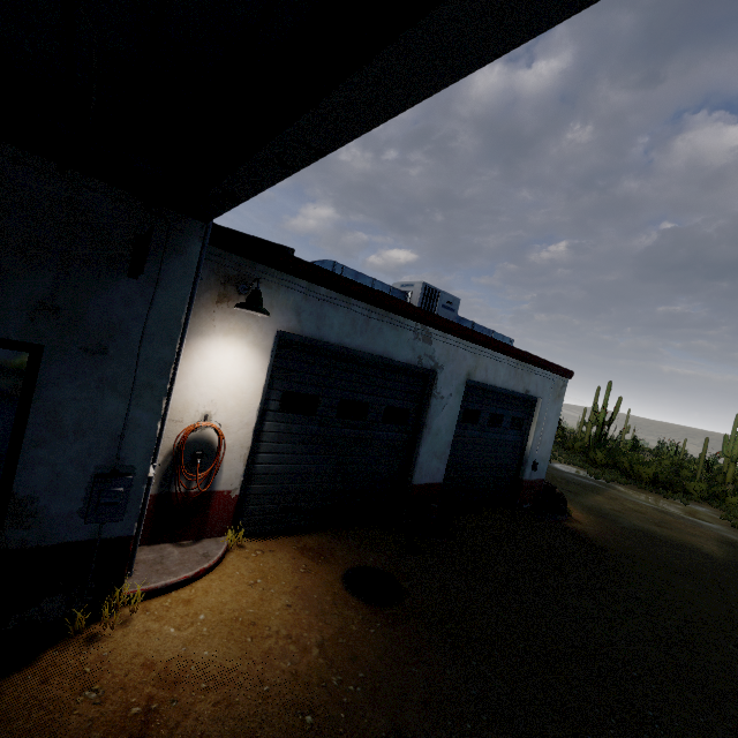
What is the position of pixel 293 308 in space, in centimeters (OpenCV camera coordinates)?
(-110, -88, 539)

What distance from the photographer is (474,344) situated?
817 centimetres

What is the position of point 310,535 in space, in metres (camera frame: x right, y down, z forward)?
(-0.99, 2.83, 6.27)

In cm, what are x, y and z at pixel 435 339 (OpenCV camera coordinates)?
(132, -59, 737)

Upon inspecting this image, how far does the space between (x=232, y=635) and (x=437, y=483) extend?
17.2 ft

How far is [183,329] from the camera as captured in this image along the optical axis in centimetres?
400

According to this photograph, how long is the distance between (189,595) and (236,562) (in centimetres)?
87

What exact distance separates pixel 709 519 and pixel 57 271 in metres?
26.8

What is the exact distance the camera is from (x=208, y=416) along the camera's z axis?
4879mm

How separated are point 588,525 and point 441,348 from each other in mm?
8029

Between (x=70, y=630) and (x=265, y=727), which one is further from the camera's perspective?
(x=70, y=630)

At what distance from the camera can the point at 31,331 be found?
3.03 m

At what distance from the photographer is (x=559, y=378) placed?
35.8 ft

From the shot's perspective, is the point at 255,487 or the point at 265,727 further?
the point at 255,487

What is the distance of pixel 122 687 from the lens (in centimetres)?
298

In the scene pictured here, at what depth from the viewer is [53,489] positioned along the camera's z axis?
3.27 meters

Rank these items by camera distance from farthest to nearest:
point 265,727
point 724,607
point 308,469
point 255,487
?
point 724,607, point 308,469, point 255,487, point 265,727

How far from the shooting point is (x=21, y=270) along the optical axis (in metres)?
2.94

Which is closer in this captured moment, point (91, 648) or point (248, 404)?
point (91, 648)

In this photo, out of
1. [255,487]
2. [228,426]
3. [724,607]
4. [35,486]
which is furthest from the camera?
[724,607]

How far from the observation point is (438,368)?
7.56m

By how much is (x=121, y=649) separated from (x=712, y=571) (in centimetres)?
1344

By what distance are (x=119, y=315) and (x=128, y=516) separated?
1.98 m
